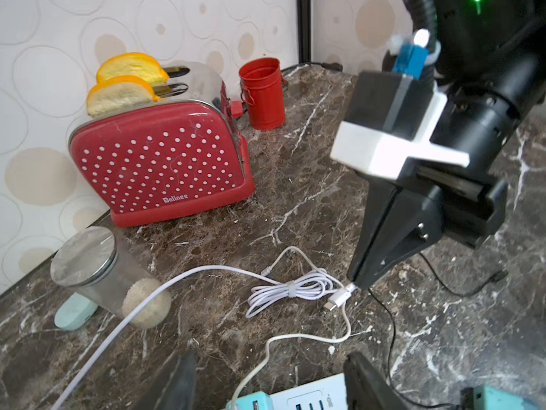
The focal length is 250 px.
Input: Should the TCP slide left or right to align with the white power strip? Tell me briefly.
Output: Right, that's it.
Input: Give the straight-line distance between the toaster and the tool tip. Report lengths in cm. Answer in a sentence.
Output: It measures 36.4 centimetres.
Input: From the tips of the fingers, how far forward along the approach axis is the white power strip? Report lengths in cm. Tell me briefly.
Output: 9.4 centimetres ahead.
